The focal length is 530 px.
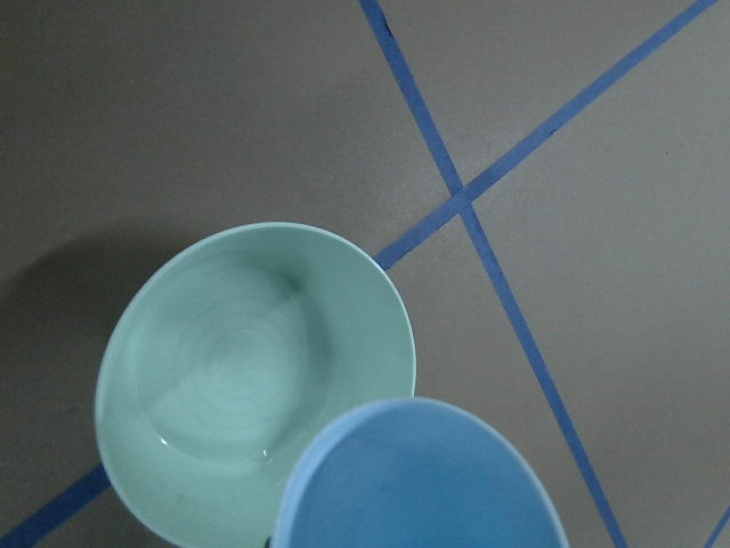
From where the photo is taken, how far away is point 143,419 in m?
0.20

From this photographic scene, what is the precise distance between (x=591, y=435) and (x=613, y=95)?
0.23 m

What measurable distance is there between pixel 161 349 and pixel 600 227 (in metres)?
0.28

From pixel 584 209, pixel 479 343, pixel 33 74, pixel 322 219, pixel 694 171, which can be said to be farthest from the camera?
pixel 694 171

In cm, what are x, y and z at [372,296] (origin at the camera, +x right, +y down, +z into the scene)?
(0.3, 1.0, 22.0)

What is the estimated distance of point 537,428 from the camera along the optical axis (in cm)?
32.5

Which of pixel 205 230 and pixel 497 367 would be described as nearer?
pixel 205 230

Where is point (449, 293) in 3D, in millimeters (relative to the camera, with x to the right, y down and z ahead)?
(46, 12, 285)

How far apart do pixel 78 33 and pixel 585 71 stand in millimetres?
282

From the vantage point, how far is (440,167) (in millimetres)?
278

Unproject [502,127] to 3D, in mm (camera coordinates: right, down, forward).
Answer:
(78, -82, 298)

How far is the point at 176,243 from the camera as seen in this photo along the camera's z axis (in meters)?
0.21

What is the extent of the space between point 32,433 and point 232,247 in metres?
0.10

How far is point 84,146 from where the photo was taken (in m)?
0.20

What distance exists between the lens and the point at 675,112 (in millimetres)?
380

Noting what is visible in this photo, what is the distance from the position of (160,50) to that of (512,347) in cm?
23.7

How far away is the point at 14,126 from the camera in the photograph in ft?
0.60

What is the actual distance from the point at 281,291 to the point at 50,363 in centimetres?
9.1

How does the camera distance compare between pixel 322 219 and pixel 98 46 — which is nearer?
pixel 98 46

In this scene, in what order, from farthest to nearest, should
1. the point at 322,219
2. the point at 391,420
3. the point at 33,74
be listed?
the point at 322,219 → the point at 33,74 → the point at 391,420

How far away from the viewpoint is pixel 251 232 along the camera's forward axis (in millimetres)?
184

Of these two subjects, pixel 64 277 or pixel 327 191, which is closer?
pixel 64 277

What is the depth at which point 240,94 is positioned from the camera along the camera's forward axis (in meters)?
0.22
